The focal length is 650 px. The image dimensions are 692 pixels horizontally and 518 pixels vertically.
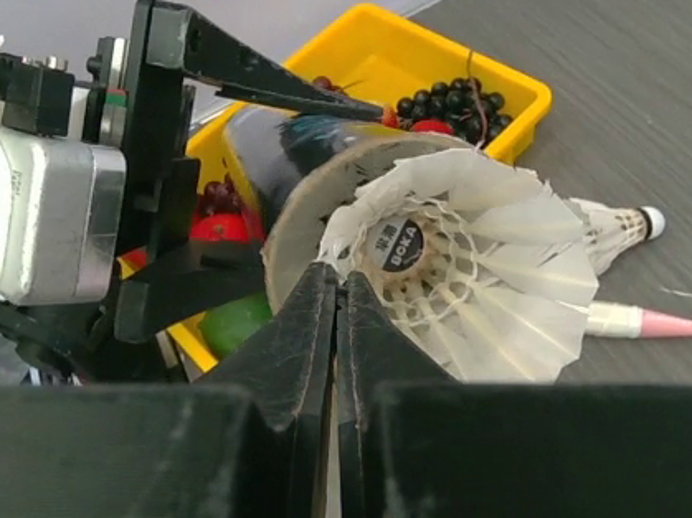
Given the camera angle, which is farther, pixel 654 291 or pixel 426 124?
pixel 426 124

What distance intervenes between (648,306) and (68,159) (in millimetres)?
460

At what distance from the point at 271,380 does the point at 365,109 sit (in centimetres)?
21.2

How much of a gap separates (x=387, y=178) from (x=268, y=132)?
0.415 feet

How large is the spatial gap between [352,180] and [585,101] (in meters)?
0.53

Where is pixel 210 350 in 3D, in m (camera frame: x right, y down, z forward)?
(-0.105, 0.070, 0.507)

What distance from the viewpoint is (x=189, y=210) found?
11.50 inches

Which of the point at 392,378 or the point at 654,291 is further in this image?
the point at 654,291

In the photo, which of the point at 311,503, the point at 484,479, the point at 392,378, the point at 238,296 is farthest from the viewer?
the point at 238,296

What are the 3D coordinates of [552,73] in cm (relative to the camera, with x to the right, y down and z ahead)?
(20.8, -18.7, 63.7)

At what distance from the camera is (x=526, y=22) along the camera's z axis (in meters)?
0.68

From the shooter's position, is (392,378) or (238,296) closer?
(392,378)

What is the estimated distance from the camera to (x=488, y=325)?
174 mm

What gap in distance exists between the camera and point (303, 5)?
747 millimetres

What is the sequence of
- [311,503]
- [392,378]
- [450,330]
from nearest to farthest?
1. [311,503]
2. [392,378]
3. [450,330]

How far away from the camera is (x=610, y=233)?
492 millimetres

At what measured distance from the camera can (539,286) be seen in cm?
17.5

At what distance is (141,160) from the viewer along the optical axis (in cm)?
22.4

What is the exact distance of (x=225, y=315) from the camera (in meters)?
0.51

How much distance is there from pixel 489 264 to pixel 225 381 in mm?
108

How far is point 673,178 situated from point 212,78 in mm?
461

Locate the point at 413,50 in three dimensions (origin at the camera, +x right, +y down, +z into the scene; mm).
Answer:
(69, -212, 640)

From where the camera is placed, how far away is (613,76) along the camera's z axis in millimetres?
617
